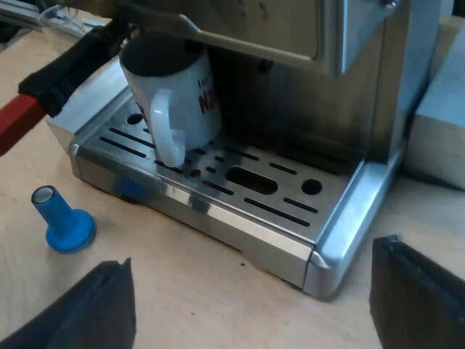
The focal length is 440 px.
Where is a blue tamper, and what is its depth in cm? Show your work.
Pixel: (65, 224)
Opposite edges: (31, 201), (88, 244)
Size in pixels = sqrt((88 - 31)^2 + (244 - 201)^2) = 71 px
Real size ≈ 7.4 cm
Depth = focal length * real size / size in pixels = 440 * 7.4 / 71 = 45.9 cm
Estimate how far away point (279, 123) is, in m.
0.46
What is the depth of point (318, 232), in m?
0.38
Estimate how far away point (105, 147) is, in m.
0.48
